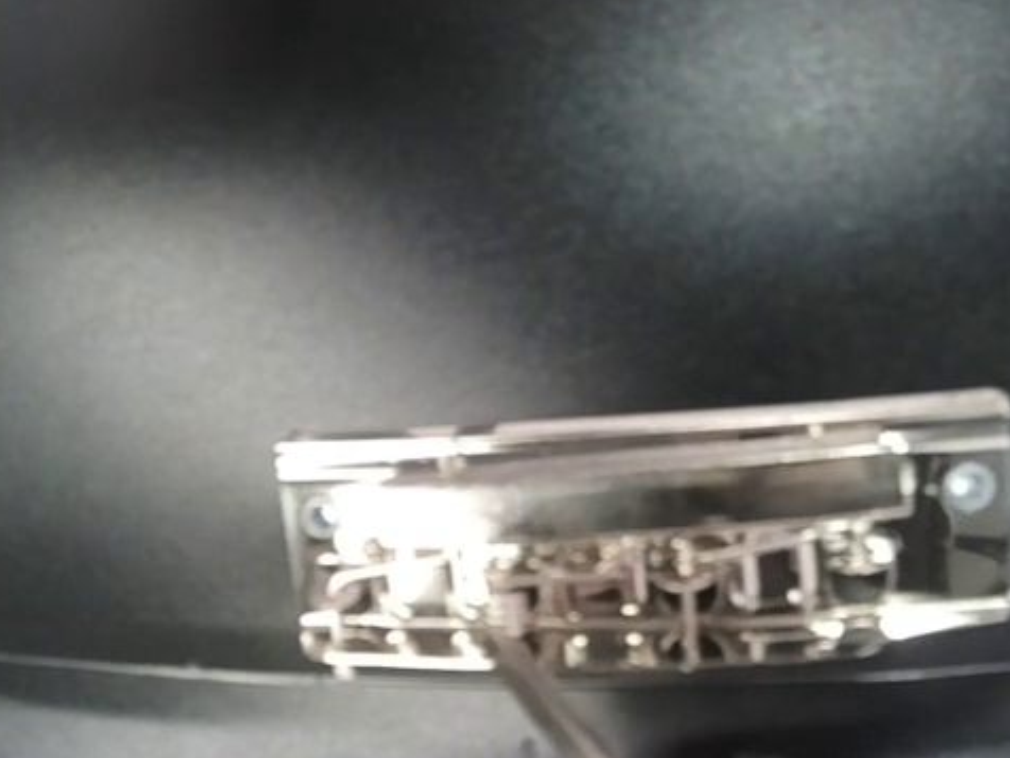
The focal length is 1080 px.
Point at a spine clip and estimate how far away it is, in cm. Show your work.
Pixel: (654, 563)
Edges: (643, 416), (661, 672)
Apparent size = √((661 − 643)² + (672 − 416)²) = 257 px
Physical size ≈ 3.3 cm
Distance = focal length × physical size / apparent size = 1080 × 3.3 / 257 = 13.9 cm
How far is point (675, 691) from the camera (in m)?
0.13
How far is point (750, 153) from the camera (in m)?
0.15
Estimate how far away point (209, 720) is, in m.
0.15
